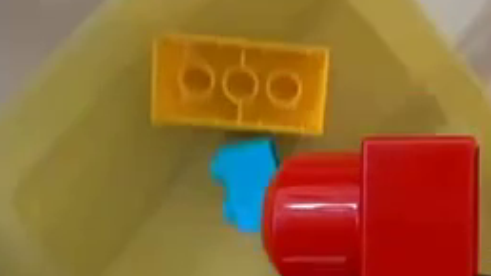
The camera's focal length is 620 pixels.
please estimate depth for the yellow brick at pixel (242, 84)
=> It's 23.9 cm away.
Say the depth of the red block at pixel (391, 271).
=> About 9.6 cm from the camera.
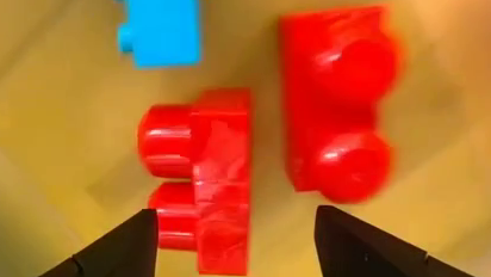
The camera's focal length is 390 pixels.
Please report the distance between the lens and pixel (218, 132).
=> Pixel (218, 132) sits about 12.1 cm away.
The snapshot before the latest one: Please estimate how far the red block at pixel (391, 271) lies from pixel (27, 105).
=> It's about 20.9 cm.
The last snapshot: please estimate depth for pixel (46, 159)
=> I'd say 15.4 cm.
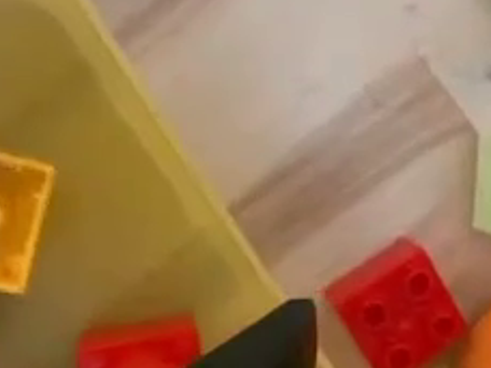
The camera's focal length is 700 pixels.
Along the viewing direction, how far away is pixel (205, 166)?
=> Roughly 21.2 cm.
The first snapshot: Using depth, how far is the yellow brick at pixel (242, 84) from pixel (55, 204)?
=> Roughly 9.9 cm.
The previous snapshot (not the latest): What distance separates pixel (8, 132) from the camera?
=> Looks like 14.8 cm.
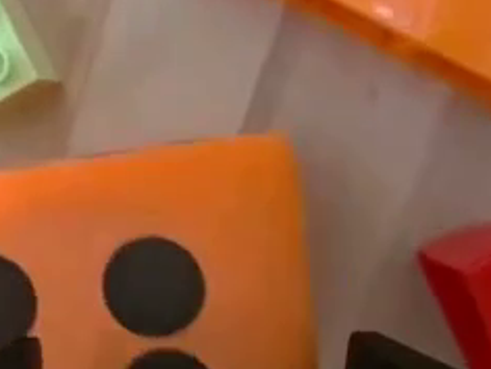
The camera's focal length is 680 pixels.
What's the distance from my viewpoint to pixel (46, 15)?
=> It's roughly 18.3 cm from the lens.
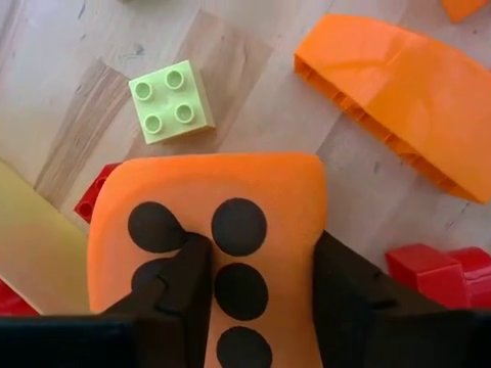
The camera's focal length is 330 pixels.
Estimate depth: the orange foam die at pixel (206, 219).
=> 9.3 cm from the camera.
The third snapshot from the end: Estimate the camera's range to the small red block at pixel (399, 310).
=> 20.2 cm from the camera.
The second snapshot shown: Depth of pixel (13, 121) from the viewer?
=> About 14.7 cm.
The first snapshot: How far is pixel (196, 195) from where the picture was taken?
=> The camera is 27.0 cm from pixel (196, 195).
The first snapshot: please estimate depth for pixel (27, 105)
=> It's 27.1 cm away.
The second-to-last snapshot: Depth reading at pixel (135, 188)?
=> Pixel (135, 188) sits about 10.8 cm away.
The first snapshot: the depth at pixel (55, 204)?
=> About 27.5 cm.
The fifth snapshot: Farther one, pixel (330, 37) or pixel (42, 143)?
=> It's pixel (42, 143).
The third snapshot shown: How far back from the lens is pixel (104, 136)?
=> Depth: 20.8 cm.
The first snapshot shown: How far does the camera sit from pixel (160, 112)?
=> Pixel (160, 112) sits about 24.1 cm away.
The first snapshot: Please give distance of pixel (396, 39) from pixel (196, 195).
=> Best guess: 10.7 cm.
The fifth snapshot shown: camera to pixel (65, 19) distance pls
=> About 15.7 cm.
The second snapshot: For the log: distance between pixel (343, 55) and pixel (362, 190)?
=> I'd say 4.2 cm.
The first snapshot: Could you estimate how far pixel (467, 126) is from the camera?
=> 25.5 cm from the camera.
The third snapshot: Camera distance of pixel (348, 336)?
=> Roughly 21.8 cm.
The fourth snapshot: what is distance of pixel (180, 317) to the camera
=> I'd say 10.8 cm.
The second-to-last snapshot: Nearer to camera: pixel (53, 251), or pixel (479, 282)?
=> Pixel (53, 251) is the nearer one.
